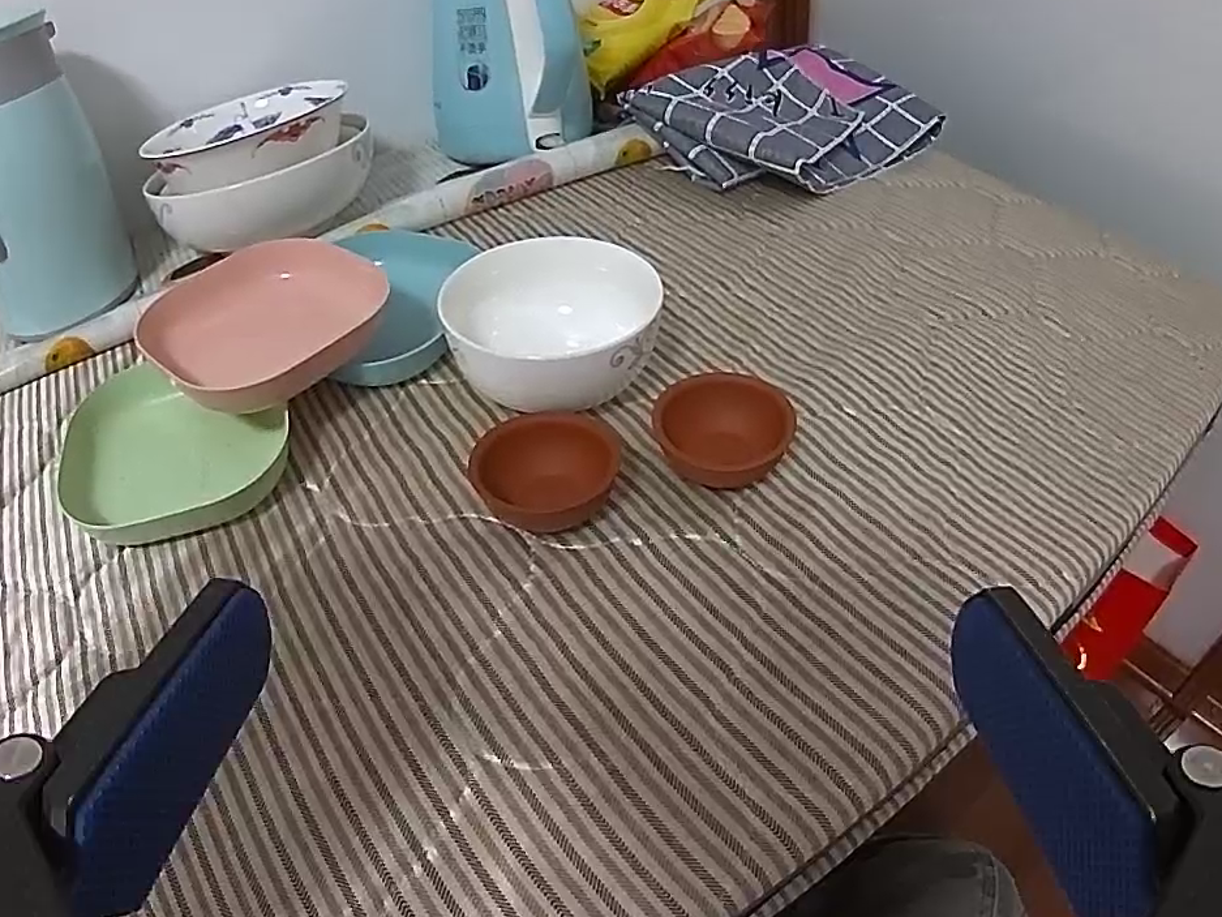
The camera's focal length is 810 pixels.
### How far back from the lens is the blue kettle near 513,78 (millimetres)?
The blue kettle near 513,78 sits about 644 millimetres away.

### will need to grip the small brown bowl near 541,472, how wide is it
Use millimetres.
My estimate is 71 millimetres.

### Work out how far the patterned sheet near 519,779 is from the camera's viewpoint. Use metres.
The camera is 0.272 metres from the patterned sheet near 519,779.

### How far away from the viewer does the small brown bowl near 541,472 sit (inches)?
15.2 inches.

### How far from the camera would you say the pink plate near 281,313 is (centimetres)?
Depth: 46.1 centimetres.

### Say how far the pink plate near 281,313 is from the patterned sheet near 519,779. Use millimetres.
Close to 313 millimetres.

